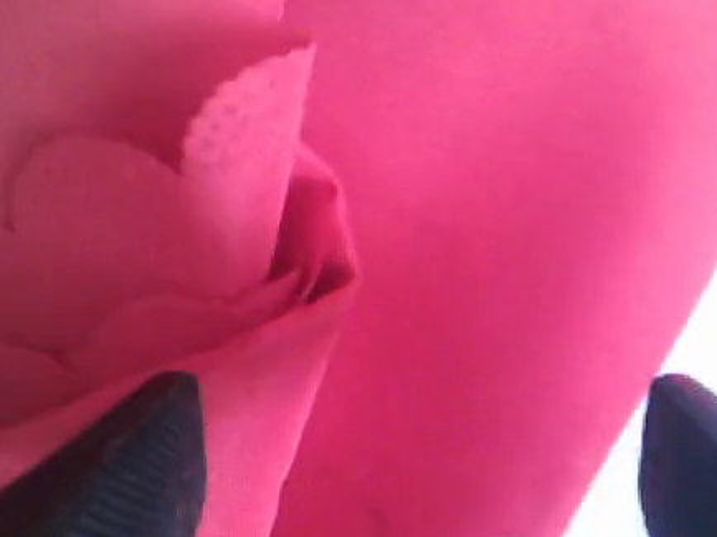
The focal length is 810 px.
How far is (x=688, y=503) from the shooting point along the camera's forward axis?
0.102 m

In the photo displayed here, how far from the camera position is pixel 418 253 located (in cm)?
15.2

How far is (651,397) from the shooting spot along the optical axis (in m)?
0.114

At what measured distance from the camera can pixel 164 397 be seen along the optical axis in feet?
0.356

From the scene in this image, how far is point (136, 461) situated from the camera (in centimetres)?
9.8

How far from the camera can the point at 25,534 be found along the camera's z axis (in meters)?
0.079

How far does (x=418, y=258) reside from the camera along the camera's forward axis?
15.3cm

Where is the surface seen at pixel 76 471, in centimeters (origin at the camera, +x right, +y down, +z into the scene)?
(-3.0, 2.1, 9.1)

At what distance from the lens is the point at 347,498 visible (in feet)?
0.543

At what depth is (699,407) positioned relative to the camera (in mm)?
103

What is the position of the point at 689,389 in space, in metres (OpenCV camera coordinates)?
(0.045, 0.016, 0.109)
